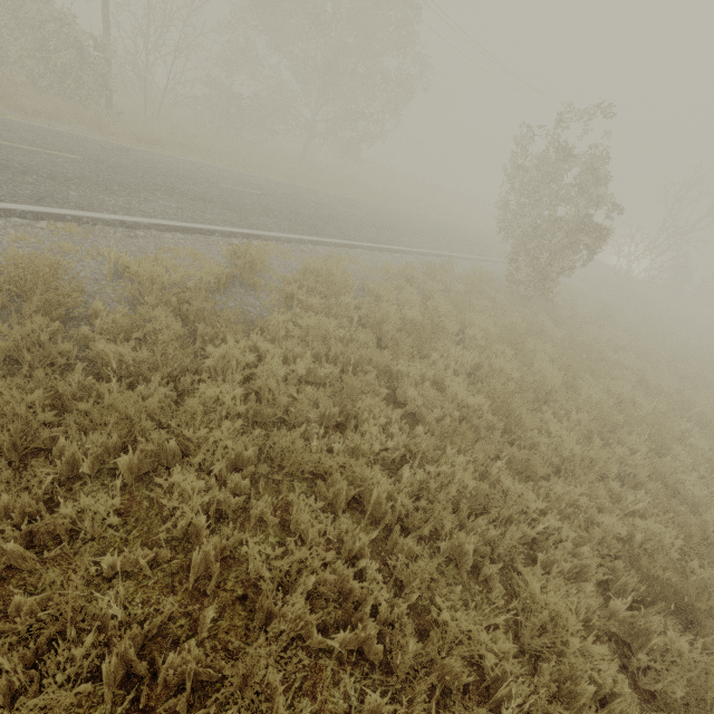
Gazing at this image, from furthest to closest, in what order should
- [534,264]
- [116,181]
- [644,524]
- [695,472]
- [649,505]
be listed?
[534,264] > [116,181] > [695,472] > [649,505] > [644,524]

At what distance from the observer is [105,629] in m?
2.26

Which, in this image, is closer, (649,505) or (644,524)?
(644,524)

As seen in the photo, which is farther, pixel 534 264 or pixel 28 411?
pixel 534 264

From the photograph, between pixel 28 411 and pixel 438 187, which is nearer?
pixel 28 411

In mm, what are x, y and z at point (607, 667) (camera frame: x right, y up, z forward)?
(2024, -2511, 2885)

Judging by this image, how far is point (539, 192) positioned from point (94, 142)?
1473 centimetres

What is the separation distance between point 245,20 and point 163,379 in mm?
24484

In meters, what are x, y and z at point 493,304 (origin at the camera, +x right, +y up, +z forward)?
(4.29, 1.66, 11.21)

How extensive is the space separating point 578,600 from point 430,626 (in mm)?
1590

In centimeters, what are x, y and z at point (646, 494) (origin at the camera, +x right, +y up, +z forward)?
(417, -198, 514)

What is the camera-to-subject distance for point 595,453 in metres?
5.33

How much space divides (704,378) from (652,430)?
7128mm

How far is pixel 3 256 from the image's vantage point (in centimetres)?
497

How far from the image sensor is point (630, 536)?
445 cm

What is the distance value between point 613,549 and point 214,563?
4.36 meters

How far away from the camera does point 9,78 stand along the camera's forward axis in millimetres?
13414

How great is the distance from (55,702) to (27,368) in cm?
296

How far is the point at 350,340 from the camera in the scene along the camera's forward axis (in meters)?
6.36

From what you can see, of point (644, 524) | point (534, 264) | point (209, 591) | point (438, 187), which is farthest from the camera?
point (438, 187)

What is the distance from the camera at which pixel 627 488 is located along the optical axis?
524 cm

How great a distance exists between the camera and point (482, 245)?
20109mm
